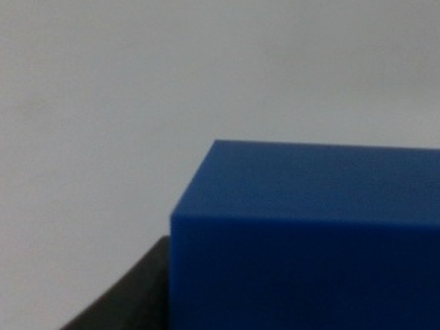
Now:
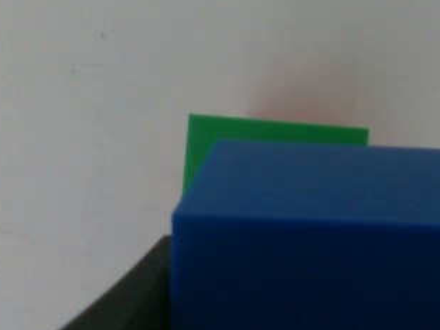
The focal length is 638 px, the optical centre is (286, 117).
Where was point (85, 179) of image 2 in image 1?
out of view
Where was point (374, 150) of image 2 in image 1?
moved
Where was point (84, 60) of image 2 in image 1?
out of view
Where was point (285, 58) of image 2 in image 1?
out of view
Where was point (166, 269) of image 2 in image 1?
on the gripper
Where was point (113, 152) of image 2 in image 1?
out of view
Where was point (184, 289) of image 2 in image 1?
on the gripper
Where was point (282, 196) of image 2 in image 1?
on the gripper
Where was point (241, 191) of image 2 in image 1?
on the gripper
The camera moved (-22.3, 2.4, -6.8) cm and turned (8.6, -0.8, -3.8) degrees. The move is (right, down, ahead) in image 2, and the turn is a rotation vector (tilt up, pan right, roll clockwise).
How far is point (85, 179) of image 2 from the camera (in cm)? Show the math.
In image 1: out of view, so can't triangulate
Depth ≈ 27.0 cm
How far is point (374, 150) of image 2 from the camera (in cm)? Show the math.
In image 1: it moved, so can't triangulate
Depth ≈ 15.6 cm
